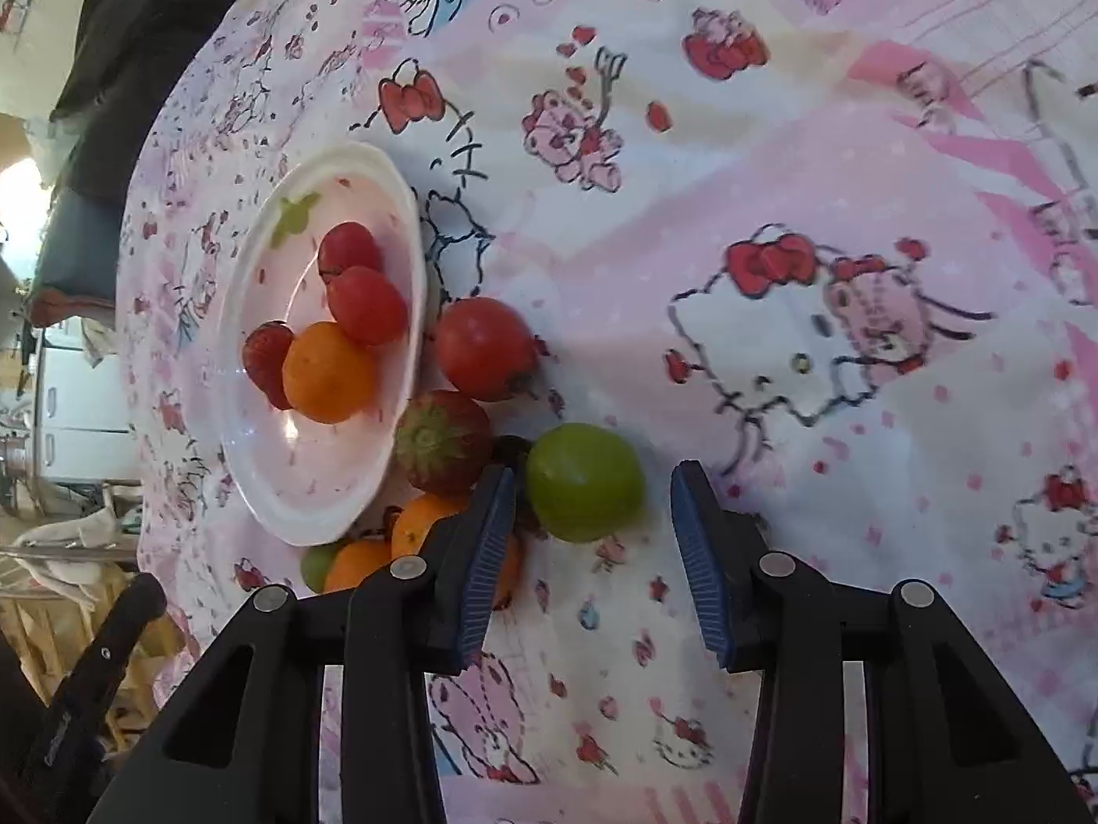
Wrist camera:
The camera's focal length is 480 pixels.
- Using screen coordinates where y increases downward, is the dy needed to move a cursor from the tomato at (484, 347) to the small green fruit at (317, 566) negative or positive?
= positive
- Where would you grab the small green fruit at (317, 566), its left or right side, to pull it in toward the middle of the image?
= right
